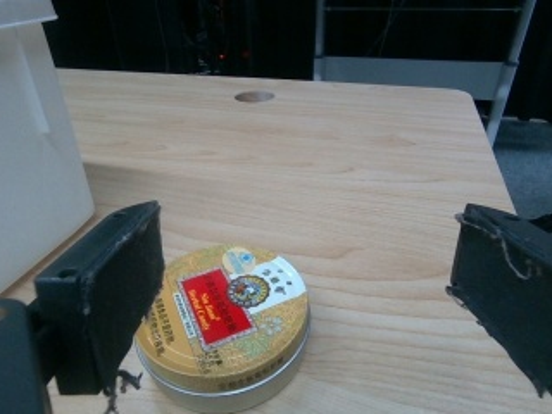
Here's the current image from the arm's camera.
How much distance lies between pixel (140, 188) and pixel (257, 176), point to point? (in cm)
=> 8.7 centimetres.
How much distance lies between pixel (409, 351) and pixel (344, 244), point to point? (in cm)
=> 7.4 centimetres.
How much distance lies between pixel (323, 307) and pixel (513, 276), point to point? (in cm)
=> 10.9 centimetres.
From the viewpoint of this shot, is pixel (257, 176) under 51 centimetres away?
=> Yes.
